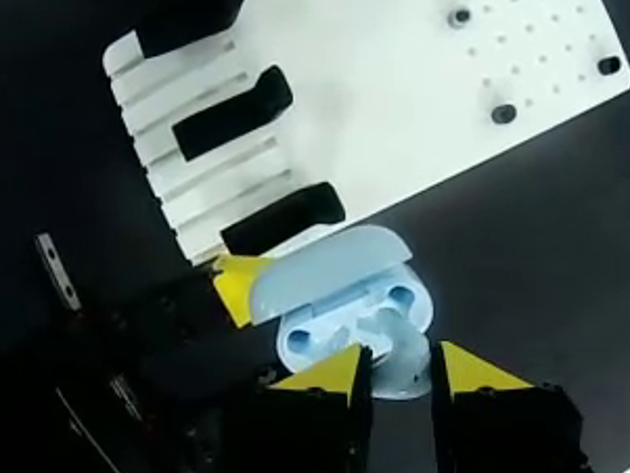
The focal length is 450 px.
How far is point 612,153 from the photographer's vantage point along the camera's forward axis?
0.755ft

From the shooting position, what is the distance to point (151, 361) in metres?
0.281

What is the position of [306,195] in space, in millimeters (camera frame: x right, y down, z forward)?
(-4, -20, 222)

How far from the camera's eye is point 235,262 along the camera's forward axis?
0.144 m

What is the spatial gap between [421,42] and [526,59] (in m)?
0.063

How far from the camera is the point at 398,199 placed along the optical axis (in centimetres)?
24.1

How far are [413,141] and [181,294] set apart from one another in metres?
0.152

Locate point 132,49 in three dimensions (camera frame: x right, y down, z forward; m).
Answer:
(-0.113, -0.104, 0.231)

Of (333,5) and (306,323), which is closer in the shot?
(306,323)

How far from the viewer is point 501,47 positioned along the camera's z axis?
21.6 centimetres

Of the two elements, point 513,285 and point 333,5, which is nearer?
point 333,5

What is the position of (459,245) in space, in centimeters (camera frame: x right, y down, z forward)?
(8.4, 0.6, 25.0)

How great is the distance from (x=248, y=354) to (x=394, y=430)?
11.0cm

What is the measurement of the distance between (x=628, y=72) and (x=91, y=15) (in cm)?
34.7

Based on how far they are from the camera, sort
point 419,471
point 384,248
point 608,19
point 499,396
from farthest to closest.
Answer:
point 419,471
point 608,19
point 384,248
point 499,396

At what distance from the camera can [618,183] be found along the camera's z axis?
234mm

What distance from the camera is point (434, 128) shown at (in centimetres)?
23.0

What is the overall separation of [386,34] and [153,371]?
0.258m

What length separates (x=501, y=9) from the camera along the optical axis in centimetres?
21.1

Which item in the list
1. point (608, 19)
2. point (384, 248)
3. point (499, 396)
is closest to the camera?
point (499, 396)

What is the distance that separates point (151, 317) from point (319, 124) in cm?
14.0

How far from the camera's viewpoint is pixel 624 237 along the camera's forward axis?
242 millimetres
